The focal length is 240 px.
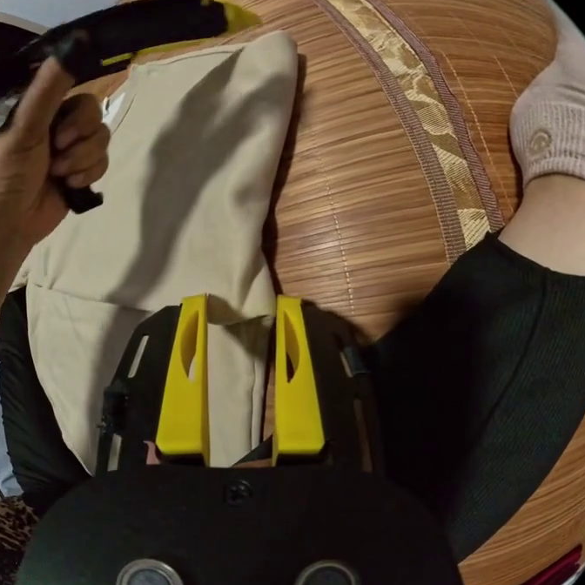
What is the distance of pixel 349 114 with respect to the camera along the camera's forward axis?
17.1cm

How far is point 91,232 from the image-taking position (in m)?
0.263

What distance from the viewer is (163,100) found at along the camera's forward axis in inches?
8.80

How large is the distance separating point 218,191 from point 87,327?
30.8 cm

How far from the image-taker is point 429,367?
0.507 ft

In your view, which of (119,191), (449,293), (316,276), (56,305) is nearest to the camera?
(449,293)

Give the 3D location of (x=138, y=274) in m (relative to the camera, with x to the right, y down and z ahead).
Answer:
(-0.166, -0.022, 0.229)

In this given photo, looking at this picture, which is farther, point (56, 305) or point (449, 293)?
point (56, 305)

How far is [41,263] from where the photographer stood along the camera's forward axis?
1.037 ft

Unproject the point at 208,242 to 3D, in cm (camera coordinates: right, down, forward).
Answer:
(-7.1, -4.4, 19.7)

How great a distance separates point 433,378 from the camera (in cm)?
15.3

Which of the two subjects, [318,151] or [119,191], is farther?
[119,191]

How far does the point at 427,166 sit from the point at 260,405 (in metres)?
0.237

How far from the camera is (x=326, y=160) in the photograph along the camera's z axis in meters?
0.180

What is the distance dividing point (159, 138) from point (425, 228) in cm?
27.8

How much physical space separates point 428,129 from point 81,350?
535mm

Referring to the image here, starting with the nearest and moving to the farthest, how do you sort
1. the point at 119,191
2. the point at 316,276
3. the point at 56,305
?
the point at 316,276 → the point at 119,191 → the point at 56,305

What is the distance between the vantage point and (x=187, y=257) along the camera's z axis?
207mm

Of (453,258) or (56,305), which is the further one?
(56,305)

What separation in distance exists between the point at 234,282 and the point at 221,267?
2.2 cm

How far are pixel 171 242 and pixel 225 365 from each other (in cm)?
13.0

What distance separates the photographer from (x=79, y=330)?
296 millimetres

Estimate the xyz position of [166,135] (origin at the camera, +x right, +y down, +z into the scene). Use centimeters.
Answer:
(-13.0, -17.9, 21.4)
